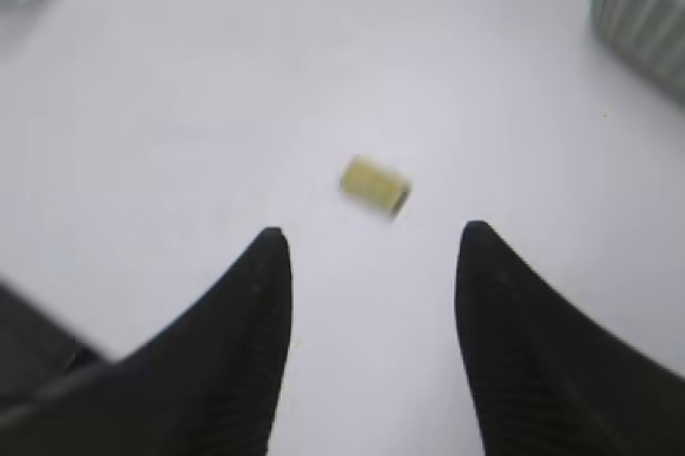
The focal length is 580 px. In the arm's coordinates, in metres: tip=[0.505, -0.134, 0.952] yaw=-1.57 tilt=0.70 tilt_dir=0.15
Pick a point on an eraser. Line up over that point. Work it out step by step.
Eraser: at (375, 186)
Spot straight below the gripper: (412, 291)
Error right in the image ≈ -0.018 m
Error up in the image ≈ 0.055 m
Image right, in the arm's axes = (cos(yaw), sin(yaw)) = (cos(-1.57), sin(-1.57)) = (0.001, -1.000)
Image up, in the arm's axes = (-sin(yaw), cos(yaw)) = (1.000, 0.001)
Move = error right × image right + error up × image up = -0.018 × (0.001, -1.000) + 0.055 × (1.000, 0.001) = (0.055, 0.018) m
Target = tip + move = (0.505, -0.134) + (0.055, 0.018) = (0.560, -0.116) m
Distance to move = √(0.055² + 0.018²) = 0.058 m
Lined up before the move (within 0.02 m)? 0.058 ≥ 0.02, so no
